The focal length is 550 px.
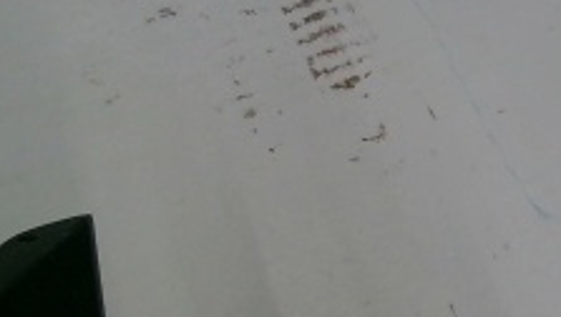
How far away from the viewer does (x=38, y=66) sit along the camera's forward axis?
0.916ft

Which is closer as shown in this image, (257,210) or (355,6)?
(257,210)

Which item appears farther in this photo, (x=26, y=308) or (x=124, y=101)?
(x=124, y=101)

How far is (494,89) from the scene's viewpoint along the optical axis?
0.967 feet

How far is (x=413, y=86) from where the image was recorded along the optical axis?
29.1 cm

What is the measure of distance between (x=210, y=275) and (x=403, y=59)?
155 mm

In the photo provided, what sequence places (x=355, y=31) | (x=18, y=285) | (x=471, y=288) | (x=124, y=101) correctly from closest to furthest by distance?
(x=18, y=285) < (x=471, y=288) < (x=124, y=101) < (x=355, y=31)

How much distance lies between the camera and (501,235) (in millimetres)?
259

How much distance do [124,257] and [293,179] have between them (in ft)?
0.278

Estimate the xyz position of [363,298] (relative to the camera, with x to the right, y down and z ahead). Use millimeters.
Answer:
(38, 63, 241)

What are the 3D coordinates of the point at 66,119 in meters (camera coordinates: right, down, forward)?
(-0.101, -0.018, 0.268)

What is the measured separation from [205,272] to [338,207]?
6.9cm

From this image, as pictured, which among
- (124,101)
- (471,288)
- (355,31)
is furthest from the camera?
(355,31)

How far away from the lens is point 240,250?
246mm

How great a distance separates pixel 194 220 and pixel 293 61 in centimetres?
10.0

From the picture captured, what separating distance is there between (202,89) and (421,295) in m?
0.147

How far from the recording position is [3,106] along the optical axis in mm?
268

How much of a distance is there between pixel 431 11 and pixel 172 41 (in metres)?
0.145

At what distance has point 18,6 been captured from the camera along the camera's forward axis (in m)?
0.294

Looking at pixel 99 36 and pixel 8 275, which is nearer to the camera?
pixel 8 275

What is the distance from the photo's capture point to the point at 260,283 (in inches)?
9.47

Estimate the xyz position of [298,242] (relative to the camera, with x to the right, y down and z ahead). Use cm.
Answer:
(0.8, 3.9, 25.0)

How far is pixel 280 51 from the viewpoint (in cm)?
29.4
